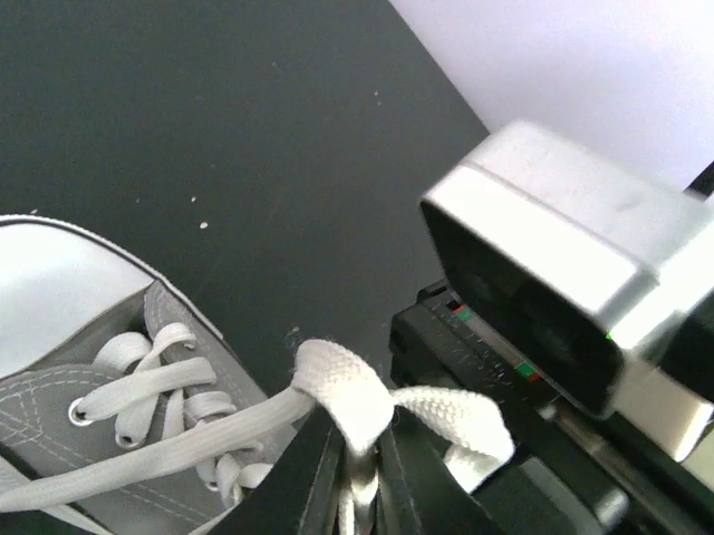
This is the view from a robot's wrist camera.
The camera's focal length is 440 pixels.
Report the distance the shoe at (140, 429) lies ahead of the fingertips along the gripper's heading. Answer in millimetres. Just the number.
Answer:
30
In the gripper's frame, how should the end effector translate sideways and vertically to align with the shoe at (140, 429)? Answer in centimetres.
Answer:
left 7.1, down 3.4
